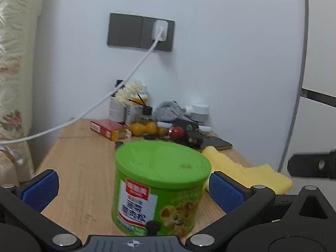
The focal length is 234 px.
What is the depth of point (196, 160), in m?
0.237
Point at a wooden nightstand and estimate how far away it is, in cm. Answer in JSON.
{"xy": [85, 166], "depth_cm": 35.6}
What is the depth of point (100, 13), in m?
0.549
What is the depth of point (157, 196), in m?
0.192
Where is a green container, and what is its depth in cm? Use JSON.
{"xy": [161, 187], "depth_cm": 19.0}
